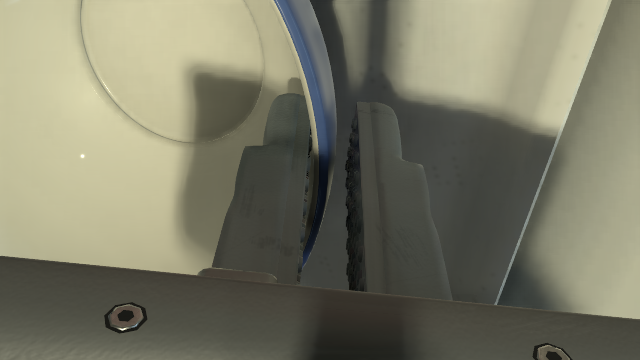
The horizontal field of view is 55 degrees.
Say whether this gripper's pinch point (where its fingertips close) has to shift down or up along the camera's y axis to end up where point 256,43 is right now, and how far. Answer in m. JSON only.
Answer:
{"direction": "up", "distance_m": 0.030}

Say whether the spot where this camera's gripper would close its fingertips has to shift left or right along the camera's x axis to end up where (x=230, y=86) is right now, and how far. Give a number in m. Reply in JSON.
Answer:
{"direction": "left", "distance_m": 0.033}

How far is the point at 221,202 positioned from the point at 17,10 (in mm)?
91

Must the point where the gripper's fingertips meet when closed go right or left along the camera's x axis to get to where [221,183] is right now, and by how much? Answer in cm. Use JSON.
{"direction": "left", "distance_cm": 3.7}

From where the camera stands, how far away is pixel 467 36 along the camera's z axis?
0.598 ft

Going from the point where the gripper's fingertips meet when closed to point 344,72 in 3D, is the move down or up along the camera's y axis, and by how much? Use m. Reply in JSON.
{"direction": "up", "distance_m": 0.022}

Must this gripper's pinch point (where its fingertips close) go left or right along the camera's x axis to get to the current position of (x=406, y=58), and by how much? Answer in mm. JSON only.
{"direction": "right", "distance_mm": 24}

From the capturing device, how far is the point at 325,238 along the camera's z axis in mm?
237

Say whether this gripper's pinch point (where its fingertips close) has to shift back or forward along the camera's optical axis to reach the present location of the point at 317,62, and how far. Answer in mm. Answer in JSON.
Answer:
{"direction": "back", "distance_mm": 37}

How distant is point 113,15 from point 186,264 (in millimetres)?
87

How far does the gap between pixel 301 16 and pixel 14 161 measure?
138 mm

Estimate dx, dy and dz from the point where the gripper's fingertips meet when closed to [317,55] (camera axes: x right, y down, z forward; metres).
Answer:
(-0.003, -0.013, -0.035)

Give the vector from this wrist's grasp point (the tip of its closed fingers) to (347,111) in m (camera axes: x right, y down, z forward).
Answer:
(0.006, -0.010, 0.044)

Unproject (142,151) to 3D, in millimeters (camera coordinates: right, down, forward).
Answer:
(-64, -10, 221)

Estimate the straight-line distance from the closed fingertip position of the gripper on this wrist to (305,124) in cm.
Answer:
2.1

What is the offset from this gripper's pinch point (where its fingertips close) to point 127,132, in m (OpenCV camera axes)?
(-0.073, -0.004, 0.058)

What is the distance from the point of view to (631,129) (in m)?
0.184

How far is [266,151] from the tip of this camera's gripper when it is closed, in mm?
37

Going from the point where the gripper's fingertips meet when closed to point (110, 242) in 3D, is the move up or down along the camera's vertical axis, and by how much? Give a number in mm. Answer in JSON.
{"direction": "down", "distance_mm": 35}

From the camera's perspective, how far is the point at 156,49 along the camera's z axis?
20.5 centimetres
